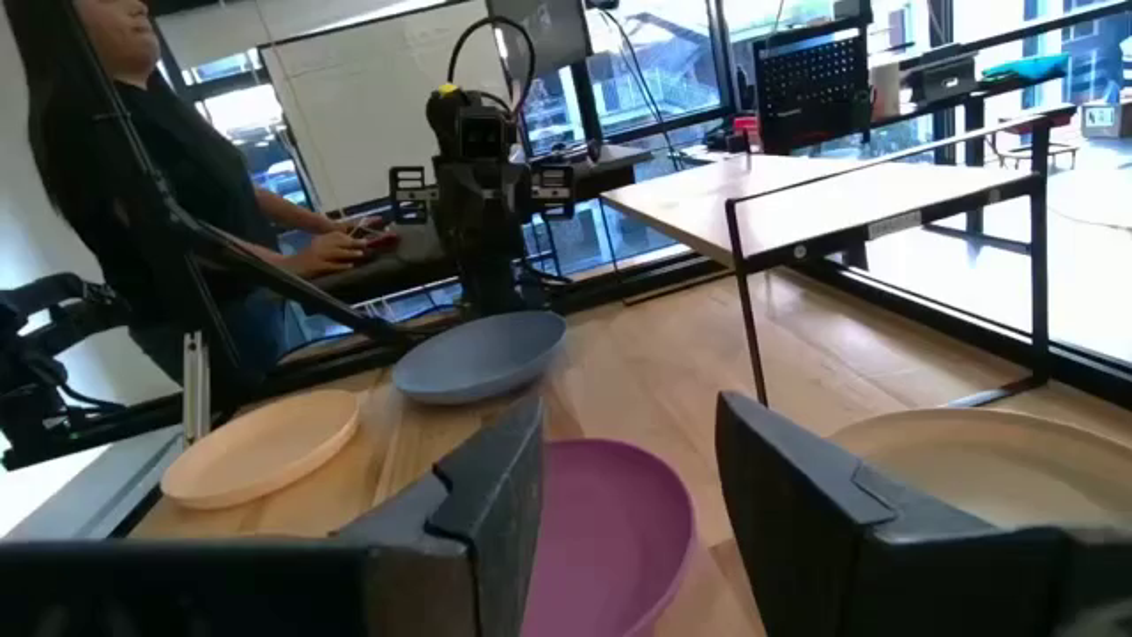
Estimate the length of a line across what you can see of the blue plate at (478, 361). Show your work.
Actual span ≈ 18.4 cm
Opposite edges: (395, 380), (562, 339)
Span in pixels = √((562 − 395)² + (380 − 339)²) = 172 px
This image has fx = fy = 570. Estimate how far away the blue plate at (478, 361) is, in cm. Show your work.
Distance = focal length × actual span ÷ span in pixels = 570 × 18.4 ÷ 172 = 61.0 cm
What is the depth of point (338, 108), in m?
3.03
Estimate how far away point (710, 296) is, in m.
0.71
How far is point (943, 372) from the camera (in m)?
0.44
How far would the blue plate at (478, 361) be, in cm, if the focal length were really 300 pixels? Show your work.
Distance = focal length × actual span ÷ span in pixels = 300 × 18.4 ÷ 172 = 32.1 cm
